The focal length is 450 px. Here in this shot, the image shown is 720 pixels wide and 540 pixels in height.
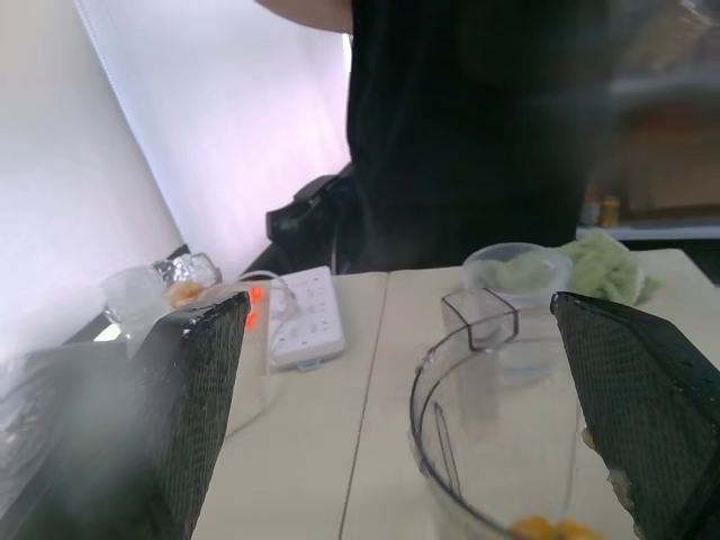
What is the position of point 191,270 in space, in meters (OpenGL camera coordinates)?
(-0.249, -0.002, -0.659)

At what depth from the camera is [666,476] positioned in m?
0.064

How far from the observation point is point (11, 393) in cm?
49.2

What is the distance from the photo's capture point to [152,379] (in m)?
0.061

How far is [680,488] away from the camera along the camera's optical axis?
62mm

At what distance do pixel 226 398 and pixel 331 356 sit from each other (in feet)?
1.379

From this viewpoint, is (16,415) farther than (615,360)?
Yes

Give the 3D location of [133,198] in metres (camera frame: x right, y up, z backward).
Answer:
(-0.439, 0.137, -0.854)

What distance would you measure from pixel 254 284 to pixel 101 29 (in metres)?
0.578

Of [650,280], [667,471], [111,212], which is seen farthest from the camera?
[111,212]

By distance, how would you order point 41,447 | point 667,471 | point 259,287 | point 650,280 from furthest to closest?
point 259,287
point 650,280
point 41,447
point 667,471

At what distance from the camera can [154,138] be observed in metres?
0.914

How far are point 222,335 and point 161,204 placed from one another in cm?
93.8

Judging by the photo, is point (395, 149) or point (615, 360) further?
point (395, 149)

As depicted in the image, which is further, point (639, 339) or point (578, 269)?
point (578, 269)

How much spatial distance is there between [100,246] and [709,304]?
2.943 feet

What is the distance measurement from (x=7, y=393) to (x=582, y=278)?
2.183 feet

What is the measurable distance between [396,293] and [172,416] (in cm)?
54.6

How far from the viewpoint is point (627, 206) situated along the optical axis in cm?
92.3

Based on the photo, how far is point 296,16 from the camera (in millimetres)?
625

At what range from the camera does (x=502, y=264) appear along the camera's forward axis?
1.852ft

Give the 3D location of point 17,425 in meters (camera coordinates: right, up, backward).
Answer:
(-0.349, -0.161, -0.445)

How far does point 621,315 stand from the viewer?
0.077 m
